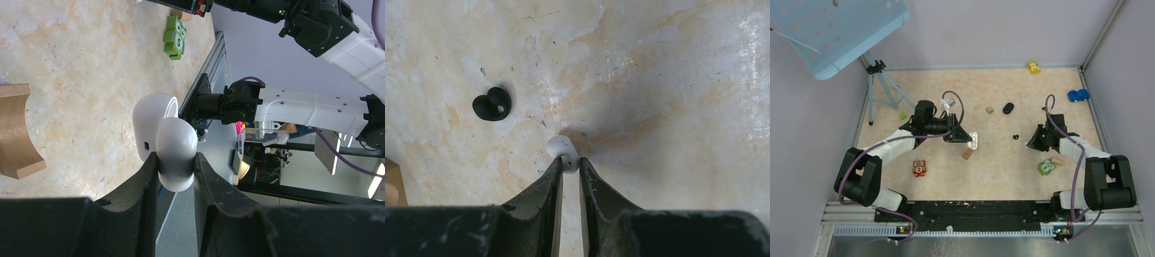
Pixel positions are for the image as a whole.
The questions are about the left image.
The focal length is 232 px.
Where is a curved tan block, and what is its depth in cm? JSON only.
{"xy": [9, 128], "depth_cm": 19.2}
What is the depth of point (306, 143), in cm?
438.7
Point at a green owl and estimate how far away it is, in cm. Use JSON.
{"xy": [176, 36], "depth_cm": 42.8}
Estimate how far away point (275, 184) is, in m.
4.08
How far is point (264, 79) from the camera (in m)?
0.80
